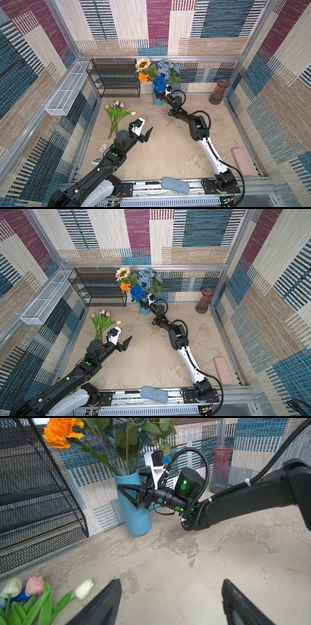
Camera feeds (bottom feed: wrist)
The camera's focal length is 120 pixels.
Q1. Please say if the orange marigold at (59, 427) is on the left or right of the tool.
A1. Left!

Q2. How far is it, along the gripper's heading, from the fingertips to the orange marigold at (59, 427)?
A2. 22.0 cm.

